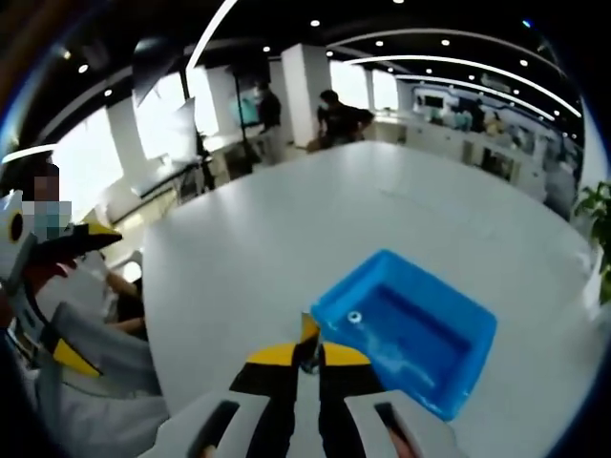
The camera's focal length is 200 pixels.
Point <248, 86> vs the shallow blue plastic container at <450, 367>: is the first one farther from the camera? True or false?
True
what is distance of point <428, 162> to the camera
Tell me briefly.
26.3 inches or so.
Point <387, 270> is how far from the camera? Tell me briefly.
I'd estimate 9.3 inches.
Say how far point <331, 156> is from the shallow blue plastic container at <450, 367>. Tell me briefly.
About 31.6 inches.
